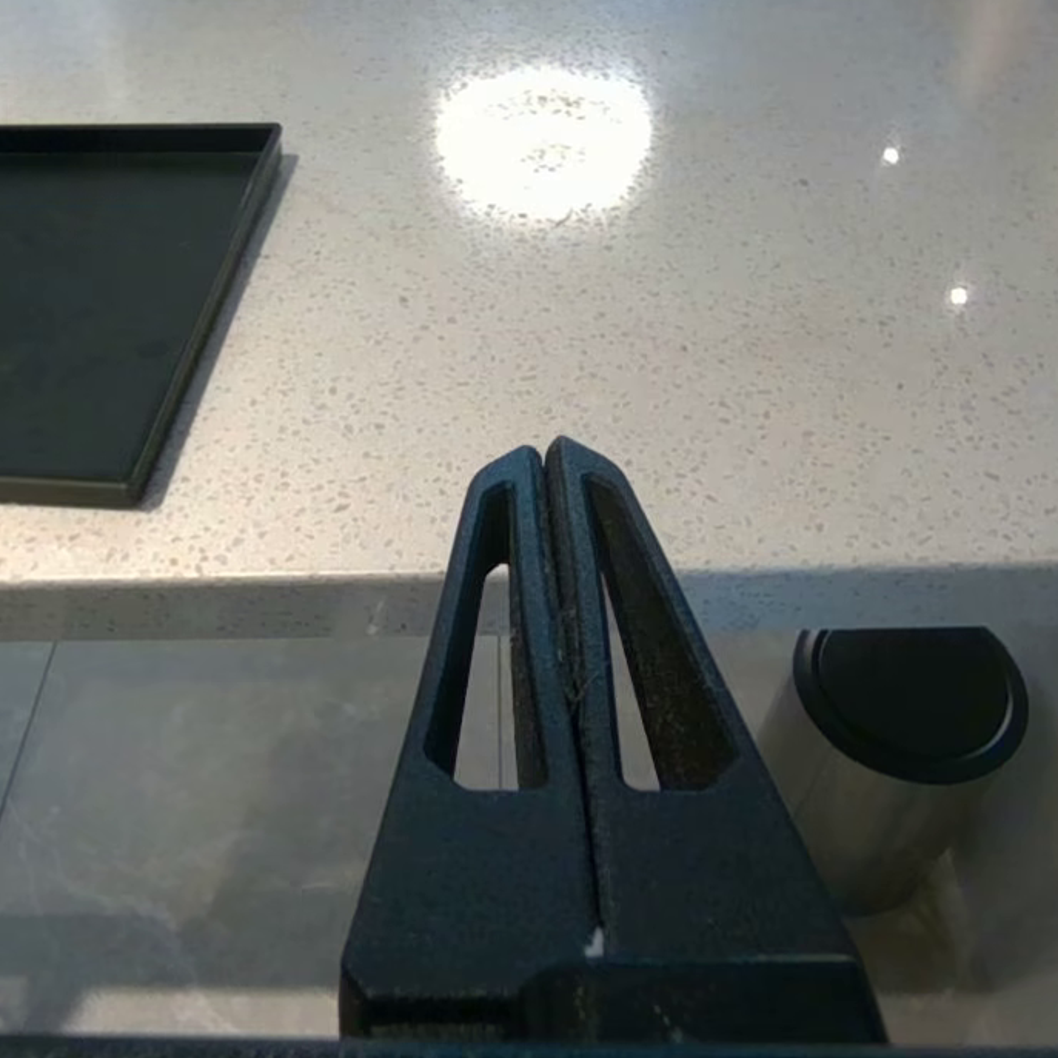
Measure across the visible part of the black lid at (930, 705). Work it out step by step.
Physical size ≈ 17.9 cm
Edge pixels: (805, 708), (1026, 704)
Apparent size = √((1026 − 805)² + (708 − 704)²) = 221 px
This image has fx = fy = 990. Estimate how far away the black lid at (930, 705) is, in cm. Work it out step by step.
Distance from the camera = focal length × physical size / apparent size = 990 × 17.9 / 221 = 80.2 cm
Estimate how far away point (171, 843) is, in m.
1.048
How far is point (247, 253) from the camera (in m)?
0.429
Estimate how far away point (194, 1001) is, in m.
0.951
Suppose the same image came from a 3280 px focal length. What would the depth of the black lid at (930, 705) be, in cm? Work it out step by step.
Distance from the camera = focal length × physical size / apparent size = 3280 × 17.9 / 221 = 265.7 cm
